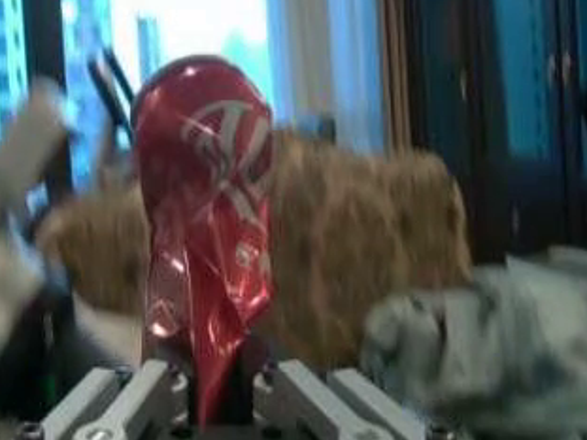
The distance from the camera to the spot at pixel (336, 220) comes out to one hundred forty-eight centimetres.
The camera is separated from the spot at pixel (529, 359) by one hundred nine centimetres.
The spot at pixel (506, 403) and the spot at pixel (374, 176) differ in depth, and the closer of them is the spot at pixel (506, 403).
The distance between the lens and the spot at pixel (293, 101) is three hundred forty-two centimetres.
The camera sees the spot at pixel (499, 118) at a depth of two hundred eighty-seven centimetres.
